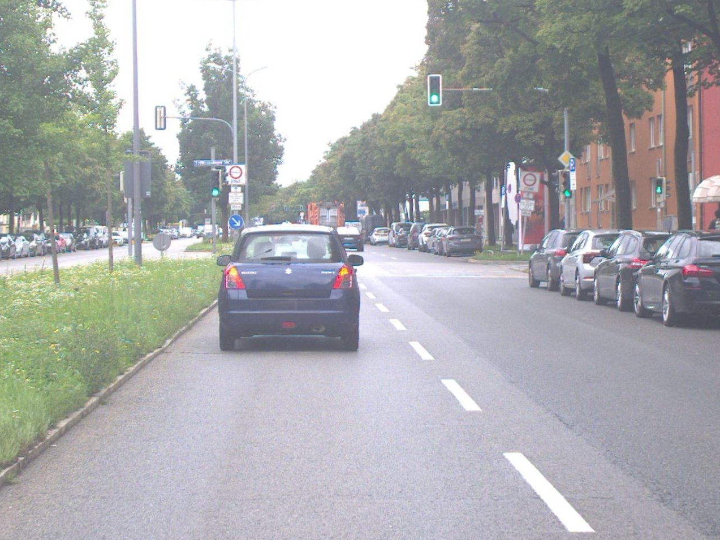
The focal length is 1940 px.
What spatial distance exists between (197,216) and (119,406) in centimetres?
6238

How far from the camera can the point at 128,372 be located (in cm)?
1583

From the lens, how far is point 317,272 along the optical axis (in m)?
22.0

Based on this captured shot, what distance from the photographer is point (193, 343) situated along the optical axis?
24592 millimetres

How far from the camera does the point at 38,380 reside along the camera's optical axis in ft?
44.3

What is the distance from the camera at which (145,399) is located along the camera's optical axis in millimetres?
16641

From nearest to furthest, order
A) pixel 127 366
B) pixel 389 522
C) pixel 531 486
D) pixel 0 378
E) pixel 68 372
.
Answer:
1. pixel 389 522
2. pixel 531 486
3. pixel 0 378
4. pixel 68 372
5. pixel 127 366

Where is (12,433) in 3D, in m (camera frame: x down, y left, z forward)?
(0.96, 2.05, 11.41)

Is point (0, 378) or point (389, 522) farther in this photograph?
point (0, 378)

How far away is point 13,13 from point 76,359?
785 cm

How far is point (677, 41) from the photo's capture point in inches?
1466

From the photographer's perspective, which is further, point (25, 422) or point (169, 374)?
point (169, 374)

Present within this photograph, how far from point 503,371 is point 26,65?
273 inches

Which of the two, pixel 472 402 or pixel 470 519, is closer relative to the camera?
pixel 470 519

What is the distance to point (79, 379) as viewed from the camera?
47.9ft

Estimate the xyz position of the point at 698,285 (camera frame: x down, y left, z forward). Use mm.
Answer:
(233, -4982, 28648)

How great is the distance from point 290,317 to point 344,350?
1.84 metres

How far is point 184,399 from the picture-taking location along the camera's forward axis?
16906 millimetres

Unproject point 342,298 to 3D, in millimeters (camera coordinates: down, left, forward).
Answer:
(327, 197, 21925)

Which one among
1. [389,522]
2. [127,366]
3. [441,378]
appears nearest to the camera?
[389,522]

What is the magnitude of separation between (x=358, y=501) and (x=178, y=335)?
12.9 metres

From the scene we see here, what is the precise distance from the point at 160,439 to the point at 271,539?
4377 millimetres

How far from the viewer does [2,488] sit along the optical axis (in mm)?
10537
